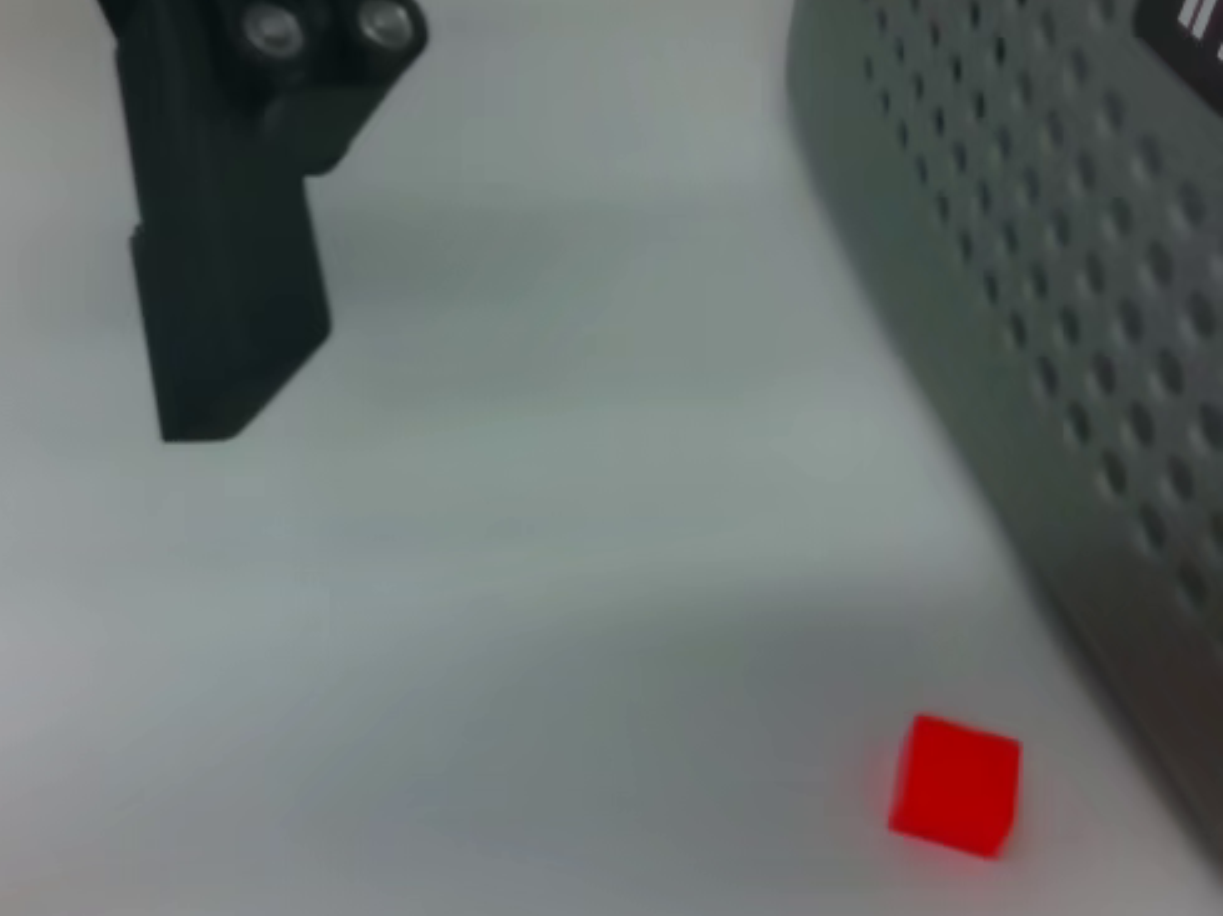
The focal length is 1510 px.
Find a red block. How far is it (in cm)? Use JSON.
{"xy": [959, 769], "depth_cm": 22.0}
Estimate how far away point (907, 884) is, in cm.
21.9
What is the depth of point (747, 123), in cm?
33.2
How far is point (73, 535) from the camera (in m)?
0.257
